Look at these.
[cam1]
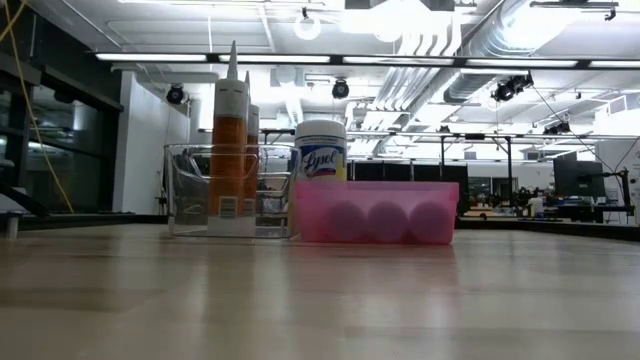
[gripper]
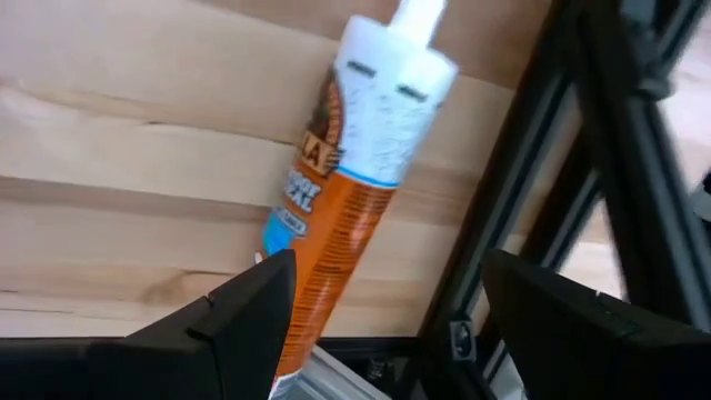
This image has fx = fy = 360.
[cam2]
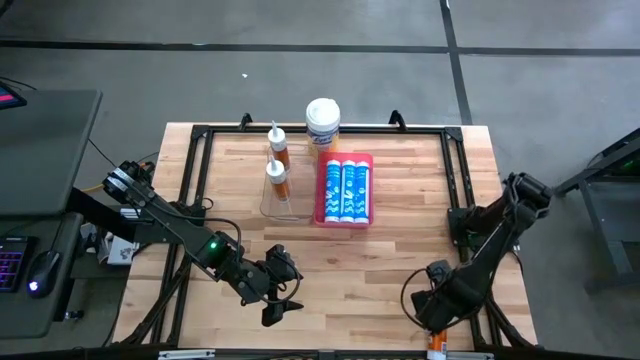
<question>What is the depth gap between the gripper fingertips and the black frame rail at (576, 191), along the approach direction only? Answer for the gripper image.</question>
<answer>approximately 109 millimeters</answer>
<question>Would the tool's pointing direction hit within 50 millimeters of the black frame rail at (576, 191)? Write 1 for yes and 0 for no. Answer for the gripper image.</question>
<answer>0</answer>
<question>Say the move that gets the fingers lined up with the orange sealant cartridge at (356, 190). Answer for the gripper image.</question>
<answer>13 millimeters to the left, 9 millimeters up</answer>
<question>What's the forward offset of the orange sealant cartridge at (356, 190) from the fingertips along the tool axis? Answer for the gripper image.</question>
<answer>approximately 42 millimeters</answer>
